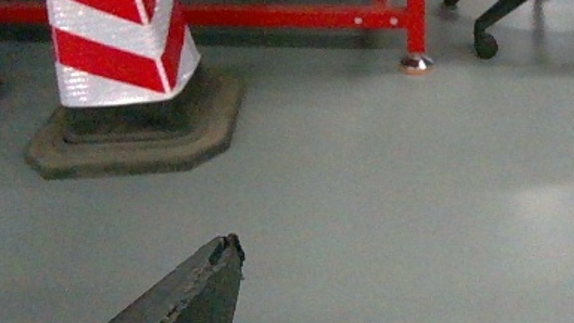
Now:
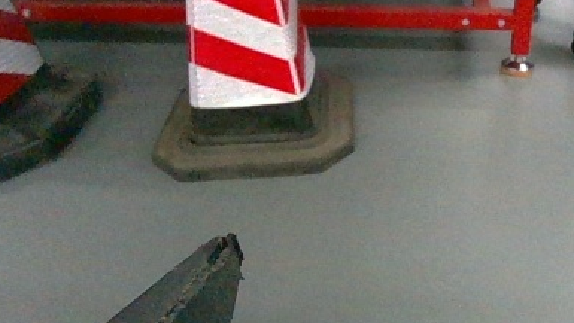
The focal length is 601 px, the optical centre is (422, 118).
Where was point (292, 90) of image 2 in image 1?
[161, 88]
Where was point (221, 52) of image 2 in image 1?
[84, 51]
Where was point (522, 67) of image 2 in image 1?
[421, 65]
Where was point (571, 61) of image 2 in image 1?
[473, 59]
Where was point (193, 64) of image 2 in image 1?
[58, 63]
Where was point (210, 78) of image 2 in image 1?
[76, 76]
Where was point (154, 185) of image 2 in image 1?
[20, 183]
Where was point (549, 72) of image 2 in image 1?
[449, 69]
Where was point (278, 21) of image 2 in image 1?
[139, 20]
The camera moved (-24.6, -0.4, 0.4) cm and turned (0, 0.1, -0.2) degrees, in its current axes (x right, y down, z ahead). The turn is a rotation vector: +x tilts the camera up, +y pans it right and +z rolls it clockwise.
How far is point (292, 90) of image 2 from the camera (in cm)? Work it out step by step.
Same point in image 1: (161, 88)
Lens distortion: small
With the camera's turn undone = (161, 88) rotated by (0, -0.1, 0.2) degrees = (160, 87)
Disparity in x = 160 - 292 = -132 px
Pixels from centre = 160 - 422 = -262 px
Depth = (focal length × move right - pixels from centre × move ahead) / disparity = (601 × (-24.6) - (-262) × 0.4) / (-132) = (-14784.6 - (-104.8)) / (-132) = -14679.8 / (-132) = 111.2 cm
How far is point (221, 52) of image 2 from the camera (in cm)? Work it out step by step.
Same point in image 1: (84, 51)
Lens distortion: small
With the camera's turn undone = (84, 51) rotated by (0, -0.1, 0.2) degrees = (83, 50)
Disparity in x = 83 - 221 = -138 px
Pixels from centre = 83 - 422 = -339 px
Depth = (focal length × move right - pixels from centre × move ahead) / disparity = (601 × (-24.6) - (-339) × 0.4) / (-138) = (-14784.6 - (-135.6)) / (-138) = -14649 / (-138) = 106.2 cm
